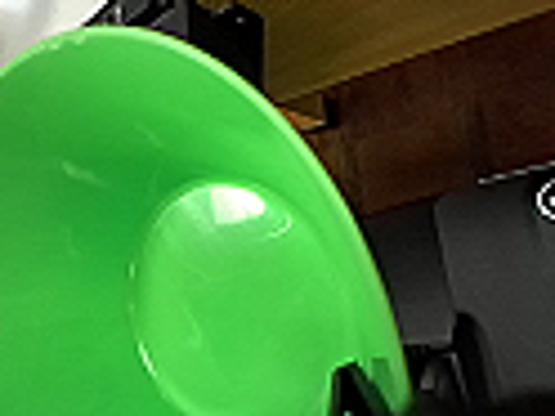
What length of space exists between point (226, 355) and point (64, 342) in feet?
0.254

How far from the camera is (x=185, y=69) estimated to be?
0.134 m

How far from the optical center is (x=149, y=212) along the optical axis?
0.207 metres

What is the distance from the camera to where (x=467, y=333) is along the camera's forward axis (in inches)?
21.89

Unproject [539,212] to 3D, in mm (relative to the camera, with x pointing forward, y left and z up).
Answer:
(504, -344, -6)

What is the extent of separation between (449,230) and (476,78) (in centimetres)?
43.8

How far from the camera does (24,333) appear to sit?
0.197 metres

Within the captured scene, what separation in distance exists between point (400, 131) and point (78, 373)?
2.930ft

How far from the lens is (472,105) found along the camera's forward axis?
84.0cm

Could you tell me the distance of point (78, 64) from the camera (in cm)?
15.3

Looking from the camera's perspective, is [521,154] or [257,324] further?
[521,154]

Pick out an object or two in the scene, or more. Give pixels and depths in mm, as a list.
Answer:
- green bowl [163, 252]: 200 mm

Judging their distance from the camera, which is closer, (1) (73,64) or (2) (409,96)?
(1) (73,64)

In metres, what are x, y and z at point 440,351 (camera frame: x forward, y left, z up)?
(0.526, -0.219, -0.192)

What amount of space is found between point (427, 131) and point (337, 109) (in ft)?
0.894

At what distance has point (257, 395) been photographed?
179 mm

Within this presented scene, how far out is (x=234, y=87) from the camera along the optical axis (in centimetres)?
12.1

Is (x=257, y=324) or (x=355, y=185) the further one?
(x=355, y=185)
